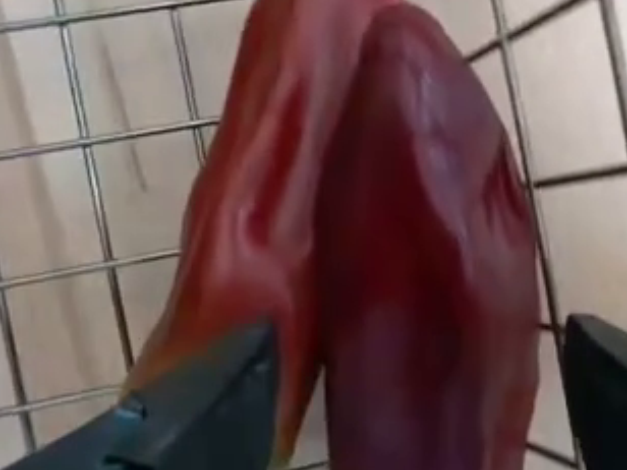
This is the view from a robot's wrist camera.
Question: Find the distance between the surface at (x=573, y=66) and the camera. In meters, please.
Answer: Its depth is about 0.145 m.

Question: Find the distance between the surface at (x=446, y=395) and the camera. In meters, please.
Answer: Its depth is about 0.107 m.

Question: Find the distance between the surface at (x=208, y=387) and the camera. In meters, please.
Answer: Its depth is about 0.078 m.

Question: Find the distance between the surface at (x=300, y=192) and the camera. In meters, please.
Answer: Its depth is about 0.116 m.

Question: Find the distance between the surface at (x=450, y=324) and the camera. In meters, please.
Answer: Its depth is about 0.105 m.

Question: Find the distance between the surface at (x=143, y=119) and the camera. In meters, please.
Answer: Its depth is about 0.173 m.

